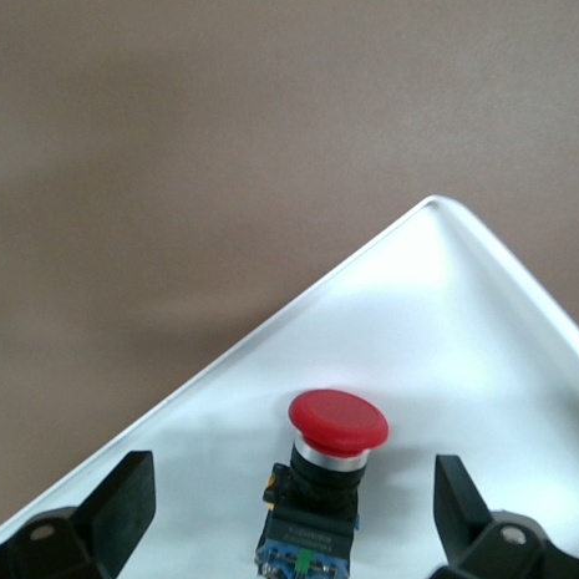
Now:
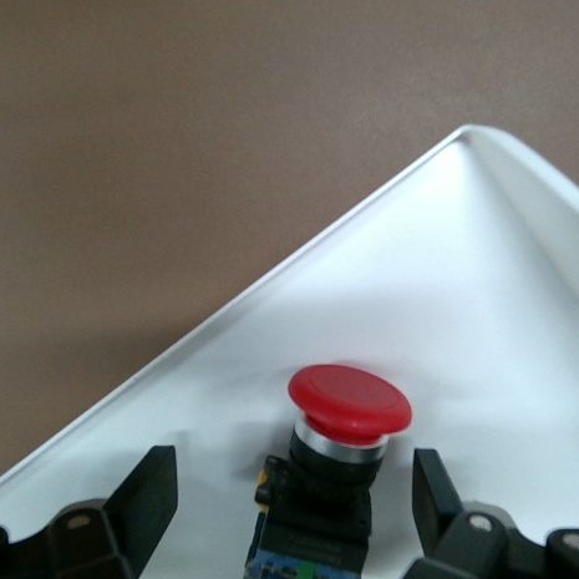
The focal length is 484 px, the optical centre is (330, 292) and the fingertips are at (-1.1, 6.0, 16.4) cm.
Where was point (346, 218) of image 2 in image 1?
[337, 270]
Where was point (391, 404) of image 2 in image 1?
[372, 424]
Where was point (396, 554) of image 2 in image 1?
[380, 544]
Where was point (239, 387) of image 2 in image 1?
[253, 405]
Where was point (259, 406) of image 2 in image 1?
[268, 422]
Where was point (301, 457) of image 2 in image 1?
[299, 467]
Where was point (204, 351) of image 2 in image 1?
[223, 377]
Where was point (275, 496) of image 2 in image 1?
[279, 496]
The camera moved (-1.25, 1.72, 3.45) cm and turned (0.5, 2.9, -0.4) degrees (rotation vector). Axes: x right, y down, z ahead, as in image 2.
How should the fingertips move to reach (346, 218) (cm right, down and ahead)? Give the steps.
Match in image 1: (337, 270)
Lens distortion: small
With the camera's turn undone = (337, 270) rotated by (-0.5, -2.9, 0.4) degrees = (313, 274)
Shift in y = 274 - 218 = 56 px
Pixels from centre = 274 - 292 = -18 px
Depth = (focal length * move down - pixels from centre * move ahead) / shift = (484 * 1.72 - (-18) * 3.45) / 56 = (832.48 - (-62.1)) / 56 = 894.58 / 56 = 16.0 cm
Right of the camera = (x - centre x) * depth / focal length = (346 - 330) * 16.0 / 484 = 0.5 cm
Down from the camera = (y - centre y) * depth / focal length = (218 - 292) * 16.0 / 484 = -2.4 cm
Offset = (right, down, depth) - fingertips = (0.5, -2.4, 16.0) - (-1.1, 6.0, 16.4) = (1.6, -8.4, -0.4) cm
Is that point where the fingertips would close? no
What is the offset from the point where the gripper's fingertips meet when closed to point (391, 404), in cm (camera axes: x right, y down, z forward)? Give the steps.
Match in image 1: (372, 424)
Lens distortion: small
With the camera's turn undone = (372, 424) rotated by (-0.5, -2.9, 0.4) degrees = (347, 428)
Shift in x = 347 - 391 = -44 px
Pixels from centre = 347 - 330 = 17 px
Depth = (focal length * move right - pixels from centre * move ahead) / shift = (484 * (-1.25) - 17 * 3.45) / (-44) = (-605 - 58.65) / (-44) = -663.65 / (-44) = 15.1 cm
Right of the camera = (x - centre x) * depth / focal length = (391 - 330) * 15.1 / 484 = 1.9 cm
Down from the camera = (y - centre y) * depth / focal length = (404 - 292) * 15.1 / 484 = 3.5 cm
Offset = (right, down, depth) - fingertips = (1.9, 3.5, 15.1) - (-1.1, 6.0, 16.4) = (3.0, -2.5, -1.3) cm
Is that point where the fingertips would close? no
